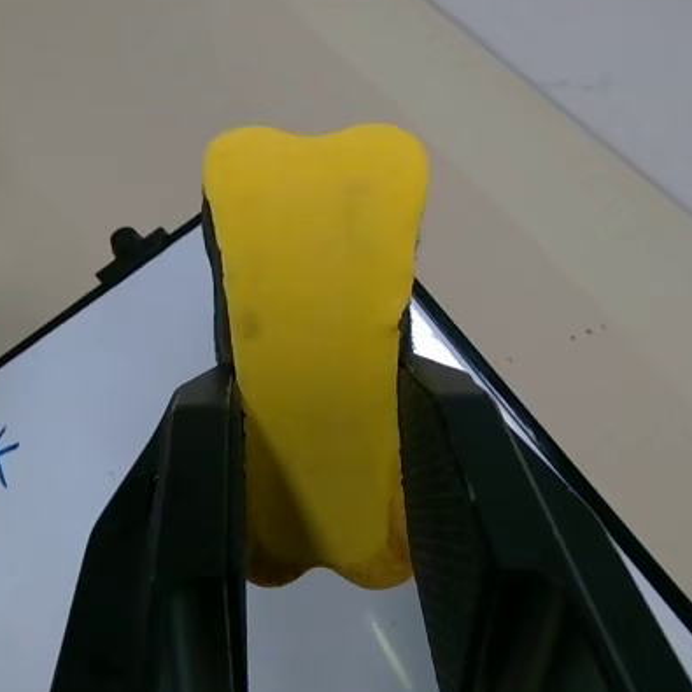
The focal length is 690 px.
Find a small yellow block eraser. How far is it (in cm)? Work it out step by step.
Location: (314, 214)
Opposite edges: (316, 137), (316, 566)
Apparent size = 566 − 137 = 429 px
Physical size ≈ 5.9 cm
Depth = focal length × physical size / apparent size = 690 × 5.9 / 429 = 9.5 cm
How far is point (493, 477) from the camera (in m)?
0.068
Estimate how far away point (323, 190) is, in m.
0.095
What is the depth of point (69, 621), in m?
0.062
